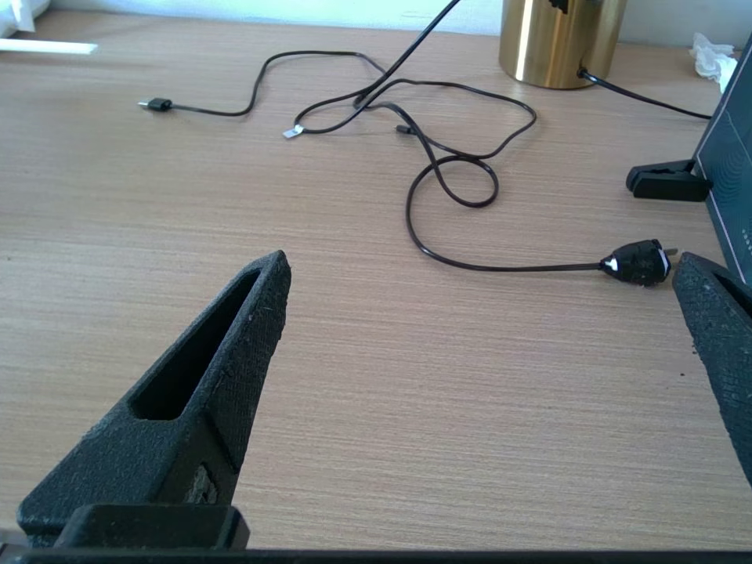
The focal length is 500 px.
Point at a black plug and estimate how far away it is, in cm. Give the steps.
Pixel: (638, 265)
Endpoints: (605, 272), (667, 258)
Span in pixels = sqrt((667 - 605)^2 + (272 - 258)^2) = 64 px
True span: about 4.2 cm
Distance = focal length * true span / span in pixels = 500 * 4.2 / 64 = 32.8 cm
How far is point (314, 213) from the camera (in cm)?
38.1
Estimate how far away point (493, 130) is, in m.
0.451
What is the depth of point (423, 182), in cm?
40.4
